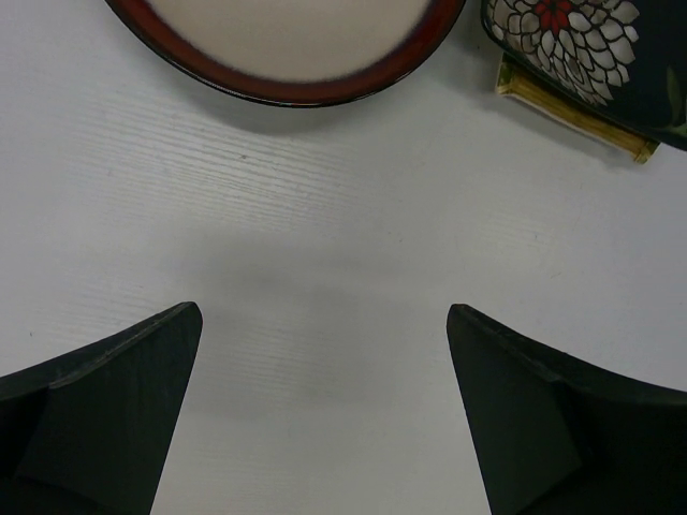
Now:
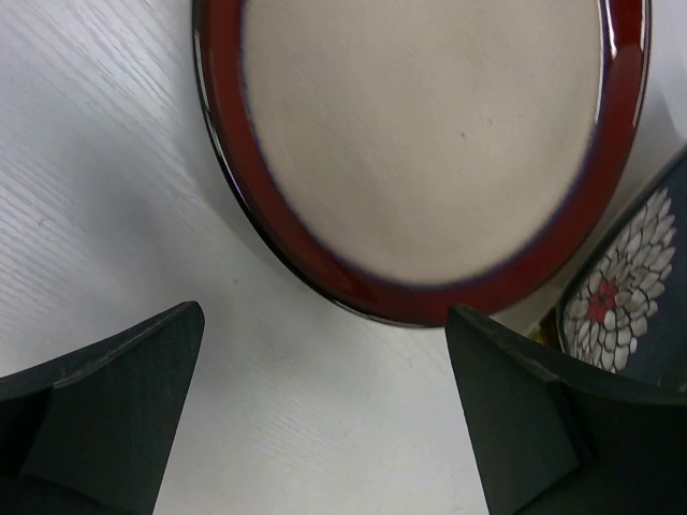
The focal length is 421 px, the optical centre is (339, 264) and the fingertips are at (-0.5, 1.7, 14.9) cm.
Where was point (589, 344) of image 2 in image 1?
[567, 51]
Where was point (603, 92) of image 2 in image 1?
out of view
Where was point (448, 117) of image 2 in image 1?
out of view
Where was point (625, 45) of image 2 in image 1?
out of view
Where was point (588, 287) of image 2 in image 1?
[522, 1]
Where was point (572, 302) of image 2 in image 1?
[508, 19]
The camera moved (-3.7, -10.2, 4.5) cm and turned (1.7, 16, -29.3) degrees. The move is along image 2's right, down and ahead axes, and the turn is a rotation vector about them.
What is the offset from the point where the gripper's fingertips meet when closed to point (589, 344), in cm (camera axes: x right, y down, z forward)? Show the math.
Match in image 1: (567, 51)
Lens distortion: small
Corrected for the turn = (567, 51) rotated by (-1.7, -16, 29.3) degrees = (494, 184)
Shift in y = 184 - 344 = -160 px
Pixels from centre = 184 - 264 = -80 px
Depth = (focal length · move down - pixels from centre · move ahead) / shift = (421 · (-10.2) - (-80) · 4.5) / (-160) = (-4294.2 - (-360)) / (-160) = -3934.2 / (-160) = 24.6 cm
Right of the camera ≈ 14.8 cm
Down from the camera ≈ 4.8 cm
Offset = (right, down, depth) - fingertips = (14.8, 4.8, 24.6) - (-0.5, 1.7, 14.9) = (15.3, 3.1, 9.7) cm
Would the fingertips close on that exact spot? no
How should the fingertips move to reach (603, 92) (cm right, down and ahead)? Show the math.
Match in image 1: out of view, so can't triangulate
Depth by eye ≈ 20.3 cm
Right of the camera ≈ 13.0 cm
Down from the camera ≈ -8.4 cm
Offset = (right, down, depth) - fingertips = (13.0, -8.4, 20.3) - (-0.5, 1.7, 14.9) = (13.5, -10.1, 5.4) cm
Would the fingertips close on that exact spot? no
